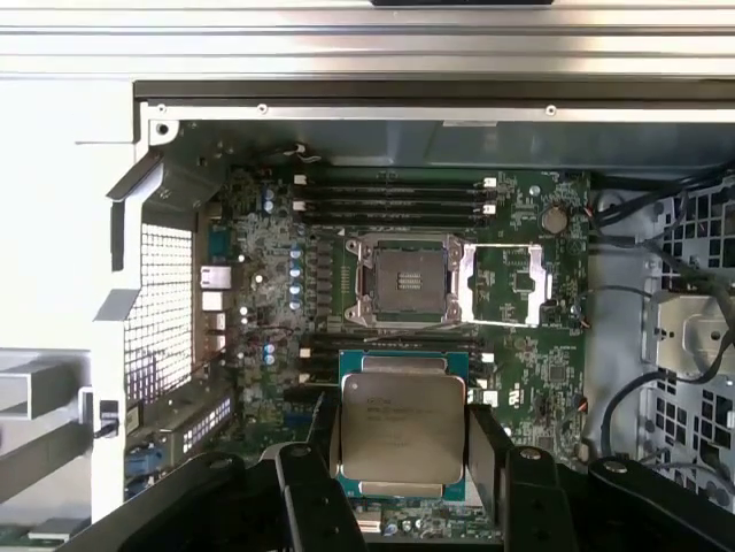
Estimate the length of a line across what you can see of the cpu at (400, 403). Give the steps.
Physical size ≈ 5.0 cm
Edges: (398, 495), (402, 353)
Size in pixels = sqrt((402 - 398)^2 + (495 - 353)^2) = 142 px
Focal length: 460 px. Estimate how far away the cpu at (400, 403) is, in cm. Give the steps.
Distance from the camera = focal length * physical size / size in pixels = 460 * 5.0 / 142 = 16.2 cm
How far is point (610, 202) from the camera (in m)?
0.38
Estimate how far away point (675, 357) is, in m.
0.28
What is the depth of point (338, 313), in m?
0.37
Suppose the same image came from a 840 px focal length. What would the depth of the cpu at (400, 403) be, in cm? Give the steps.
Distance from the camera = focal length * physical size / size in pixels = 840 * 5.0 / 142 = 29.6 cm
